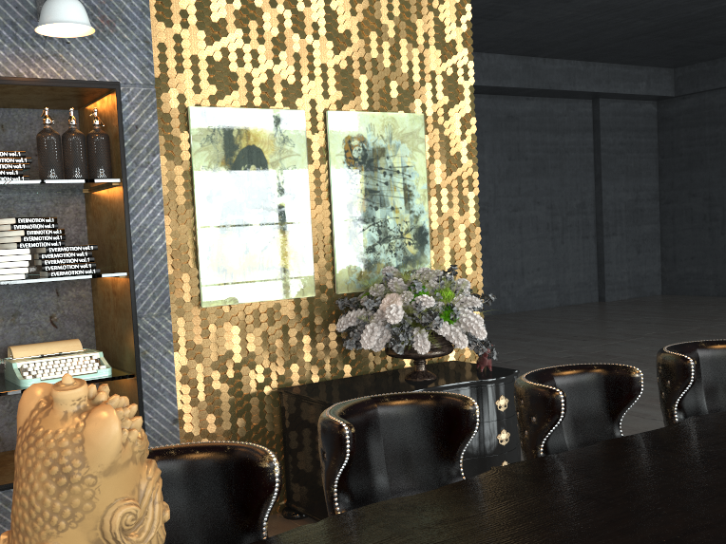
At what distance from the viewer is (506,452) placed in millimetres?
4809

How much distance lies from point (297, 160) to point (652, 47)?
36.5 ft

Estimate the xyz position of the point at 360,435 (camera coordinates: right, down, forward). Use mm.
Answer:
(-7, 472, 2423)

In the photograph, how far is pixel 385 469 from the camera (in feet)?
8.11

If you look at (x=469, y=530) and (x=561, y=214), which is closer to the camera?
(x=469, y=530)

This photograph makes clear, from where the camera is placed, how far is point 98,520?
955 mm

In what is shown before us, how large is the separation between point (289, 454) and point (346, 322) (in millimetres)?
818

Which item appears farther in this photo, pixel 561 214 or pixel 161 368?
pixel 561 214

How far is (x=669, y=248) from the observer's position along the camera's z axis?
16.9 meters

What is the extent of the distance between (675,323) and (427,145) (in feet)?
27.6

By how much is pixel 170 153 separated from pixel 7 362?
53.1 inches

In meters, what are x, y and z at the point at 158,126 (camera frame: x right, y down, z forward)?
(-1.07, -0.76, 4.38)

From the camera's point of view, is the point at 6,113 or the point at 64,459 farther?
the point at 6,113

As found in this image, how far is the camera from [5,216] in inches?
168

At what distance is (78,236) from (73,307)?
14.9 inches

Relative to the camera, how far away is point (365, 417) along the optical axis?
8.04 feet

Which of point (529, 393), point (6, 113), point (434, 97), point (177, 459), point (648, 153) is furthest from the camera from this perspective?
point (648, 153)

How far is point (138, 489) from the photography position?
100 centimetres

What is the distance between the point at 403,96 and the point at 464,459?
223cm

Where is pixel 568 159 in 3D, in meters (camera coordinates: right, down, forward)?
(3.79, -2.07, 15.83)

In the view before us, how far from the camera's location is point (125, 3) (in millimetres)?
4013

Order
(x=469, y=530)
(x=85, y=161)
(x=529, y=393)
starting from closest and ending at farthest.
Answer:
1. (x=469, y=530)
2. (x=529, y=393)
3. (x=85, y=161)

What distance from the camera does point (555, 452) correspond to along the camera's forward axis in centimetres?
273
